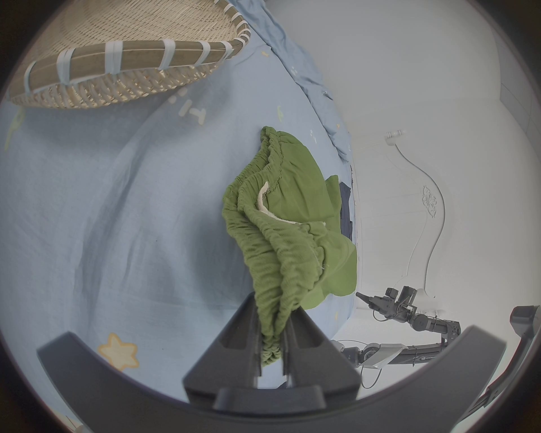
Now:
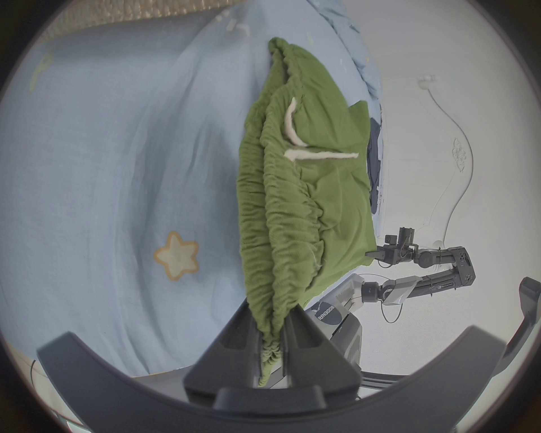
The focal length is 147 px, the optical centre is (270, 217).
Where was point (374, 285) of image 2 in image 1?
[354, 351]
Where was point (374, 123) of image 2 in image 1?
[345, 187]
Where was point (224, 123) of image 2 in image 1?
[161, 229]
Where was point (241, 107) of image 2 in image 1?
[182, 208]
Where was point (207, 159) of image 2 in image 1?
[141, 269]
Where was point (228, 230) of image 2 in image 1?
[166, 335]
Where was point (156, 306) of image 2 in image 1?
out of view
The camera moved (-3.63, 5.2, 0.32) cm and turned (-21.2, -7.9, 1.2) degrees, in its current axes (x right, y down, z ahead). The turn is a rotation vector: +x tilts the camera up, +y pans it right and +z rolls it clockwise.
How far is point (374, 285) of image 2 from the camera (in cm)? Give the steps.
In image 1: (354, 351)
Lens distortion: too large to triangulate
Depth ≈ 45.1 cm
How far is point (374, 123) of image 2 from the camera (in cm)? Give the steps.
In image 1: (345, 187)
Lens distortion: too large to triangulate
Depth ≈ 51.8 cm
